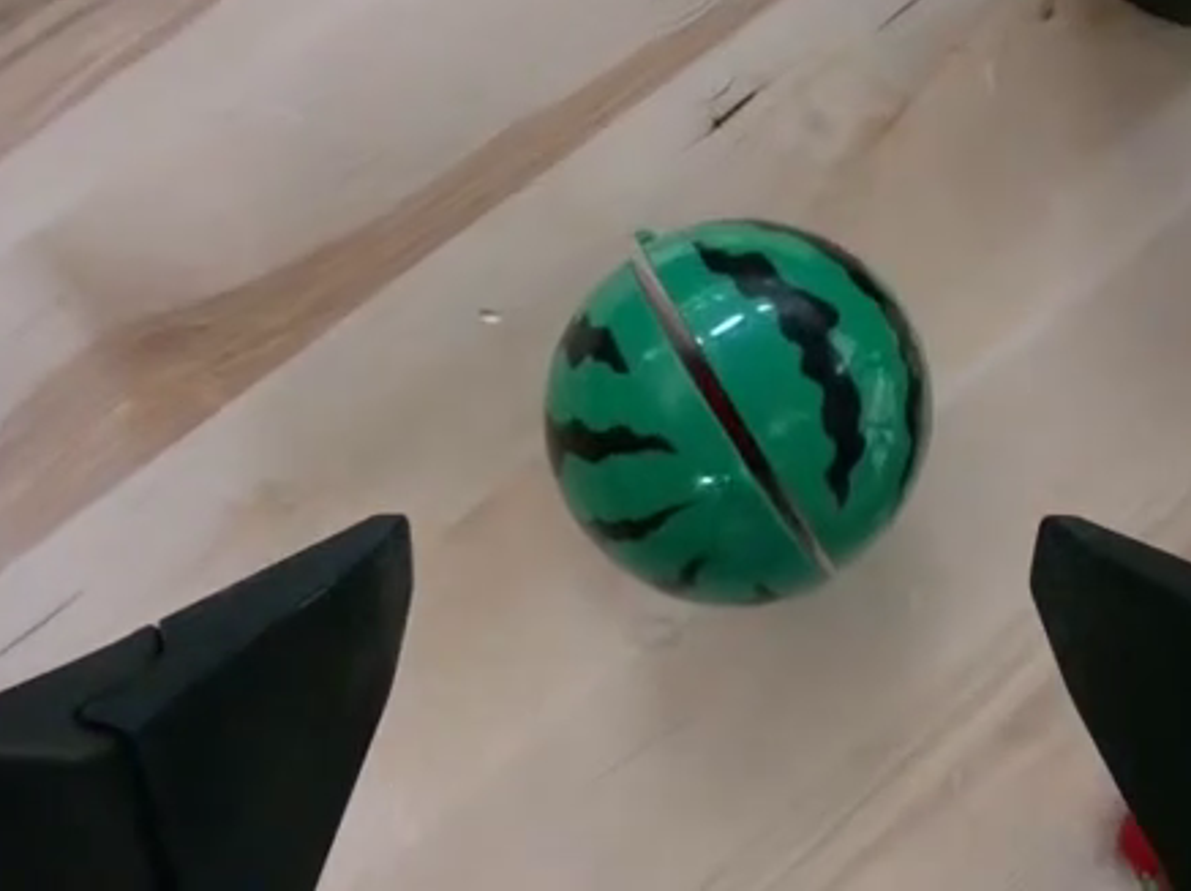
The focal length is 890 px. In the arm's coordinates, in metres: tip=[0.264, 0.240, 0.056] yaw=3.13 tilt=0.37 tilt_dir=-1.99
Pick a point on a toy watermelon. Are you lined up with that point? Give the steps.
Toy watermelon: pixel (734, 412)
Going straight down, the gripper lands at: (719, 543)
Error right in the image: about 0.001 m
Error up in the image: about 0.019 m
Image right, in the arm's axes = (cos(yaw), sin(yaw)) = (cos(3.13), sin(3.13)) = (-1.000, 0.012)
Image up, in the arm's axes = (-sin(yaw), cos(yaw)) = (-0.012, -1.000)
Move = error right * image right + error up * image up = 0.001 * (-1.000, 0.012) + 0.019 * (-0.012, -1.000) = (-0.001, -0.019) m
Target = tip + move = (0.264, 0.240) + (-0.001, -0.019) = (0.263, 0.221) m
Length of the move = sqrt((-0.001)^2 + (-0.019)^2) = 0.019 m
Lined up (within 0.02 m)? 0.019 < 0.02, so yes
